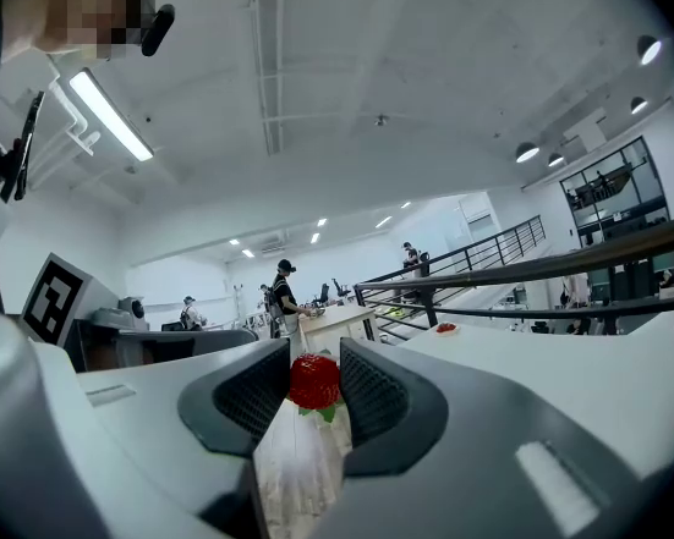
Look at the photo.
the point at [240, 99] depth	1.48 metres
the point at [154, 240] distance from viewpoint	2.14 metres
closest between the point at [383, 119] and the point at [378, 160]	the point at [383, 119]
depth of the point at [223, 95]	1.34 metres
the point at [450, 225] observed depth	5.79 metres
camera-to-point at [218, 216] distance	2.41 metres
